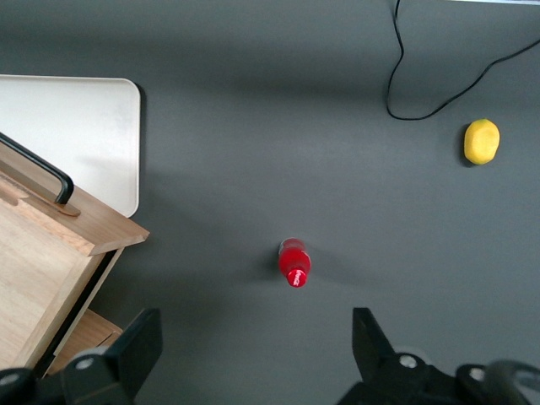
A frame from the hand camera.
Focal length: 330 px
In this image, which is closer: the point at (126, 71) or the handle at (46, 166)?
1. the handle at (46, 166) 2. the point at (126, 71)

1

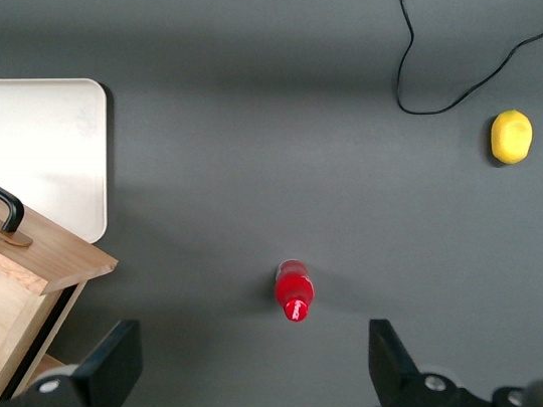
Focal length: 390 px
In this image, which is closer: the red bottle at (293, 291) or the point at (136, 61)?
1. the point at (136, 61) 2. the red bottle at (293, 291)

2

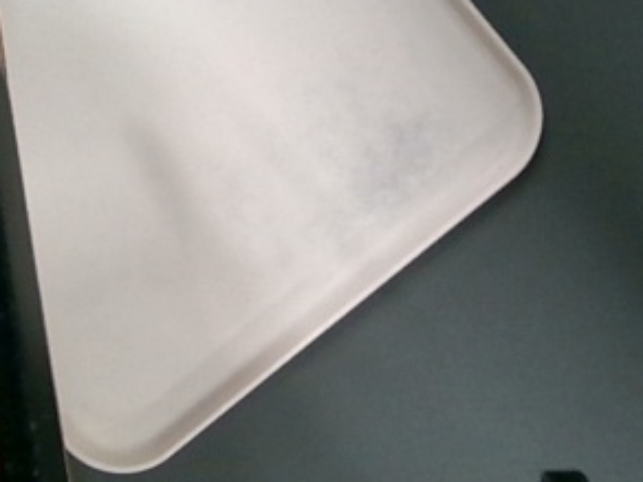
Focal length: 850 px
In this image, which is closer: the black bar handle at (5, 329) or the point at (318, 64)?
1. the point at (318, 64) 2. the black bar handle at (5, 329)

2

